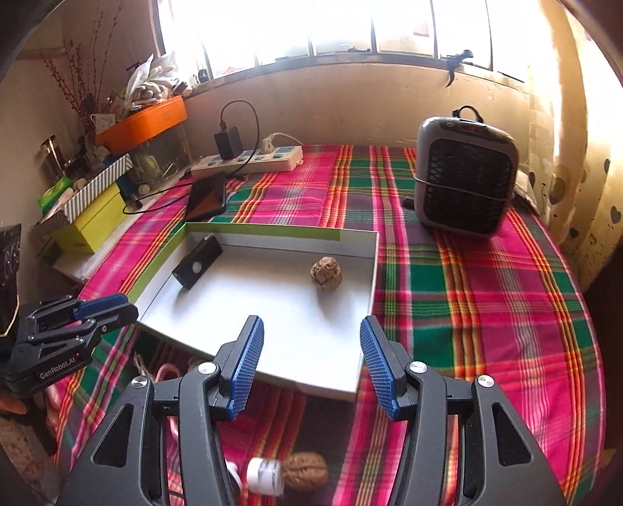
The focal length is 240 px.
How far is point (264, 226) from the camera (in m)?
0.251
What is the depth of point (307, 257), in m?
0.254
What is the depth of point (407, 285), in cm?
21.4
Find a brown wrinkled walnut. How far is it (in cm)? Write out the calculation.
Position in the image: (325, 273)
Opposite edges: (316, 262), (338, 285)
Span in pixels = √((338 - 316)² + (285 - 262)²) = 32 px
Actual span ≈ 2.8 cm
Distance = focal length × actual span / span in pixels = 240 × 2.8 / 32 = 21.0 cm
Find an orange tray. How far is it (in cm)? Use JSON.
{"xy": [143, 125], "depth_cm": 38.6}
